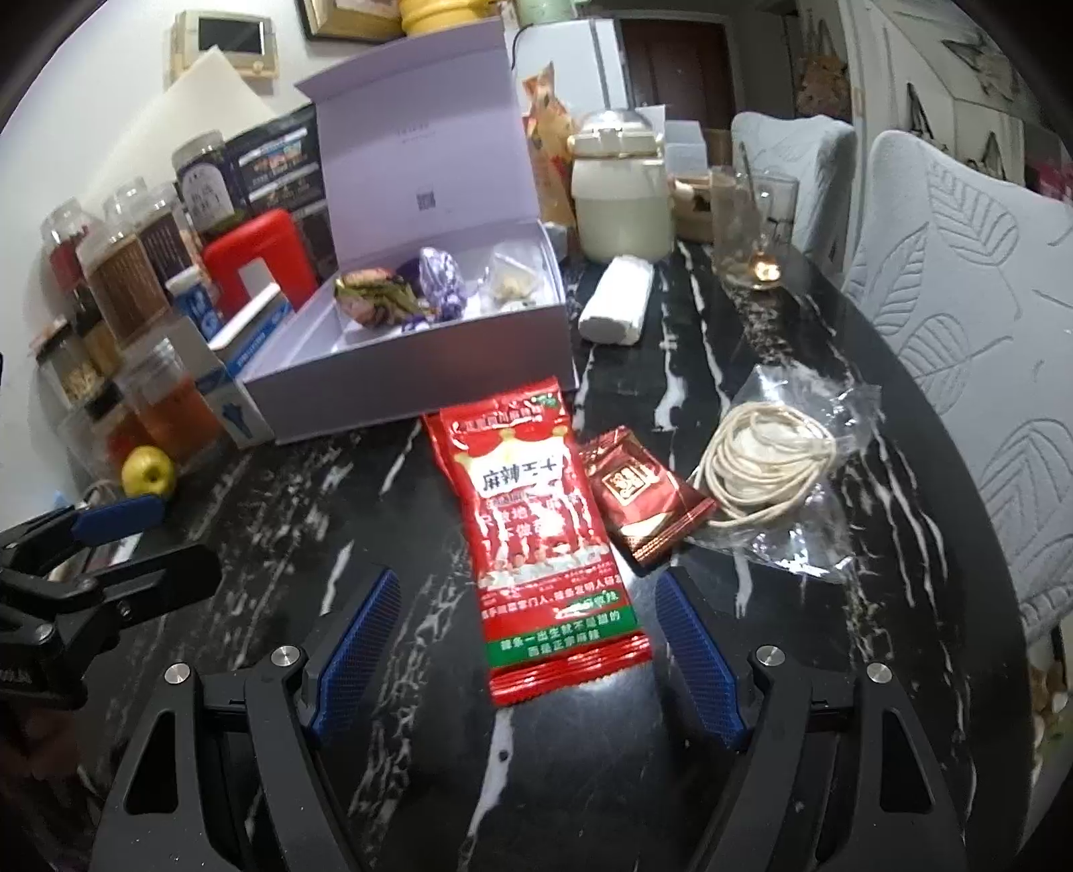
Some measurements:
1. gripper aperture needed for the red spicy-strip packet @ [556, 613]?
5.2 cm
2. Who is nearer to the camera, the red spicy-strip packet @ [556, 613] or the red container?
the red spicy-strip packet
